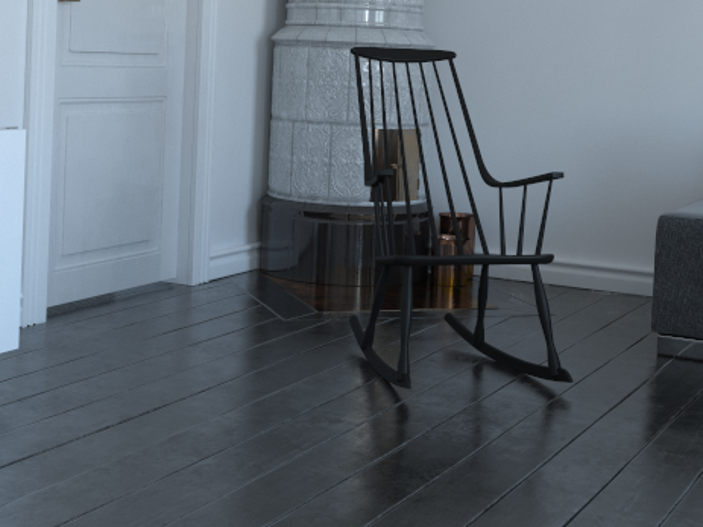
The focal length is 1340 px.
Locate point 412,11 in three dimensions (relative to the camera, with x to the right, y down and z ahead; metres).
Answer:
(0.26, -1.08, 5.67)

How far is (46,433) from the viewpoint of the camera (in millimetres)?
3399

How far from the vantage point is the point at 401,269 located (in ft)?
18.9

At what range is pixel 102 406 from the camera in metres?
3.67

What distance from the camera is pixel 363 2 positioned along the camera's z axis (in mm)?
5560

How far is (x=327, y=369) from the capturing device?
165 inches

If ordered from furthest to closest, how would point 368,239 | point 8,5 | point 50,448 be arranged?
point 368,239
point 8,5
point 50,448

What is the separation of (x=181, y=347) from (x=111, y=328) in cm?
35

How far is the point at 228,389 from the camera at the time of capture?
3.91m

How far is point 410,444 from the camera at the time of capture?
3464mm

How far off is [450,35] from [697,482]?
10.4 ft

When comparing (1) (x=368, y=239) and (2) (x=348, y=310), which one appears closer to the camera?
(2) (x=348, y=310)

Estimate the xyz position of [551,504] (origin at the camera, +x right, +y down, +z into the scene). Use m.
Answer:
(0.44, 0.53, 3.05)

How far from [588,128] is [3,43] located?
8.58ft

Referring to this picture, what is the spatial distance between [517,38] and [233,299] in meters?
1.77

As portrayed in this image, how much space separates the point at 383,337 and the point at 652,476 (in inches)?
60.9

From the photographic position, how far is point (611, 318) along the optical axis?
5241 mm

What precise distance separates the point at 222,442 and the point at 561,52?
3.02 m

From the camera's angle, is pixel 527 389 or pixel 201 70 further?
pixel 201 70

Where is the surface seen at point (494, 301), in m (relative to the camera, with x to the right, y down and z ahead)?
(0.58, 0.15, 5.47)

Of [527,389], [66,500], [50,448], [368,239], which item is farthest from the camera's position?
[368,239]

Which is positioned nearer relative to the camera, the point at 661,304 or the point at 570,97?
the point at 661,304

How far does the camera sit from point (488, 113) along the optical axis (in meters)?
5.99
